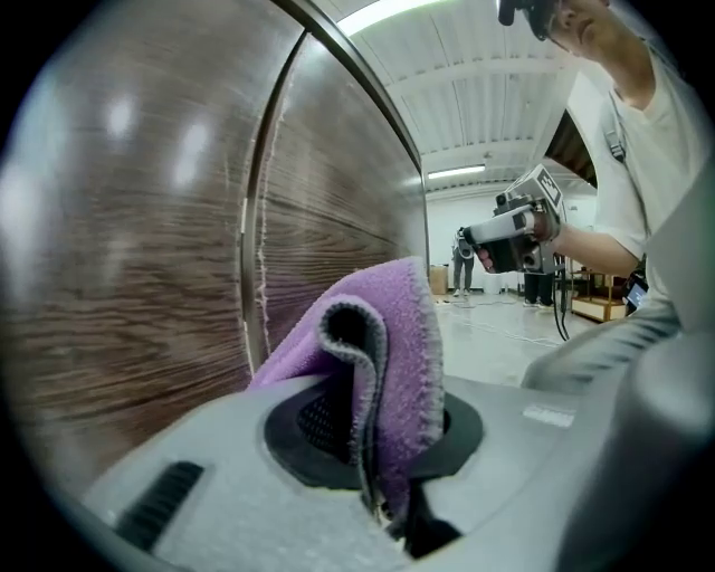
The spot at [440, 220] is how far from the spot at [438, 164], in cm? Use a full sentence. The segment joining the spot at [438, 164] and the spot at [440, 220] has a length of 154.0 cm.
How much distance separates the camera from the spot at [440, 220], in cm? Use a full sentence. In camera coordinates, the spot at [440, 220] has a depth of 424.4 cm.
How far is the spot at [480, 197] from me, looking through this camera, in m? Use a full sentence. The spot at [480, 197] lies at roughly 3.633 m from the camera.
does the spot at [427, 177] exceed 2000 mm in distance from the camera yes
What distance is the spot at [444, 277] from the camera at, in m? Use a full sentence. Relative to the camera, the spot at [444, 277] sits at a depth of 3.832 m.
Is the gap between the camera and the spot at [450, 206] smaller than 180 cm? no
